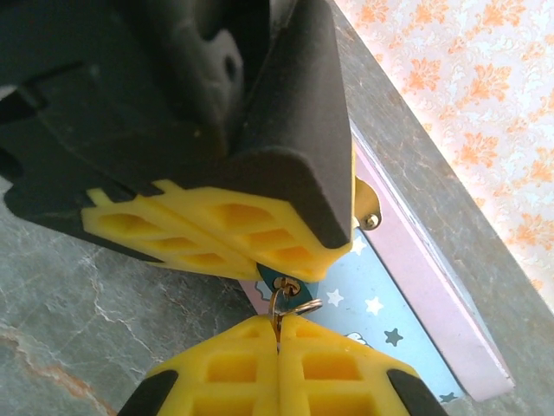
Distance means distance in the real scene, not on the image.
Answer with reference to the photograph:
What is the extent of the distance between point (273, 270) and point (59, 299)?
0.120 metres

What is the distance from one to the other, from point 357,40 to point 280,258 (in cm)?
54.7

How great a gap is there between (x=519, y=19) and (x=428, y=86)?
0.436ft

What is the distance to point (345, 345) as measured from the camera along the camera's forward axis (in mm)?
73

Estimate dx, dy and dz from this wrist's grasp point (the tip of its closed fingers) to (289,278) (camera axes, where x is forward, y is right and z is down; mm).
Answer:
(3, 2, -14)

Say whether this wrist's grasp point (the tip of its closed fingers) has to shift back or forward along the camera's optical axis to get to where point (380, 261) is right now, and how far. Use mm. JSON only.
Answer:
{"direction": "forward", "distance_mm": 32}

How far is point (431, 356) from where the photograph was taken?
12.1 centimetres

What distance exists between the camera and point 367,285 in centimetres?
12.5

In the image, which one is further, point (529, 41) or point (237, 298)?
point (529, 41)

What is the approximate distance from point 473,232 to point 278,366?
45.7 centimetres

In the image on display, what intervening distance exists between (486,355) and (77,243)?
0.186 metres

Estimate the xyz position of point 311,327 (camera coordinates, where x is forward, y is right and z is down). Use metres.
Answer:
(0.083, 0.007, 0.030)

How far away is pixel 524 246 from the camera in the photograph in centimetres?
49.6

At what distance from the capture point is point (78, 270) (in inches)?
6.48

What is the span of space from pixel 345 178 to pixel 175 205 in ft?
0.101

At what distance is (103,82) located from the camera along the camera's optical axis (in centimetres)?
3.0

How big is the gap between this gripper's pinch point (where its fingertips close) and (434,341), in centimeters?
6.3

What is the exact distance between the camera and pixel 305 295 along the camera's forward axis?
0.101m

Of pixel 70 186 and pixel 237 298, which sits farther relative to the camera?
pixel 237 298

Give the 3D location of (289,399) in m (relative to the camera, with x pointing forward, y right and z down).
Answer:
(0.057, 0.002, 0.033)

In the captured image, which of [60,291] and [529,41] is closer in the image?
[60,291]

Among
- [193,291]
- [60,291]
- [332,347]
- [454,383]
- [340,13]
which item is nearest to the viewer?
[332,347]

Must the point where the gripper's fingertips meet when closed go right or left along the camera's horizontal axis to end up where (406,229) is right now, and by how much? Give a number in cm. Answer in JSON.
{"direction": "right", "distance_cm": 4.7}

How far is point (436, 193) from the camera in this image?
436 millimetres

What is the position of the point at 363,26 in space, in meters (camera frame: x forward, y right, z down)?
(0.567, 0.141, -0.302)

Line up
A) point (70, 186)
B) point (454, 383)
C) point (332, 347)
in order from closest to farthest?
point (70, 186), point (332, 347), point (454, 383)

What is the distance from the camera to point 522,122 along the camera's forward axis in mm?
461
